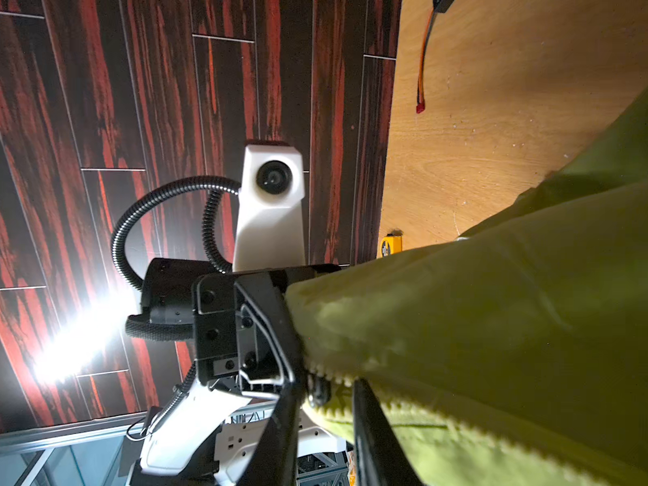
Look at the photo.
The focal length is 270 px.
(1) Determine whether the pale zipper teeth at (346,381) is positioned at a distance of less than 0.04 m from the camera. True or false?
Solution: false
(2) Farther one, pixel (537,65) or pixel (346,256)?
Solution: pixel (346,256)
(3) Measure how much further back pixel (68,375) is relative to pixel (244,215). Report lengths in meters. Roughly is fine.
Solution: 0.47 m
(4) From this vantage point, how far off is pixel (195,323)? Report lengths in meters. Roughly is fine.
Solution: 0.16 m
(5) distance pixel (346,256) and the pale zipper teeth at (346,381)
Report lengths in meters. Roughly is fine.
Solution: 0.62 m
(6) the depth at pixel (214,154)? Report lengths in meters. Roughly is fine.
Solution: 0.57 m
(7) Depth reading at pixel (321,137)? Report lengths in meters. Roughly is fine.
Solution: 0.61 m
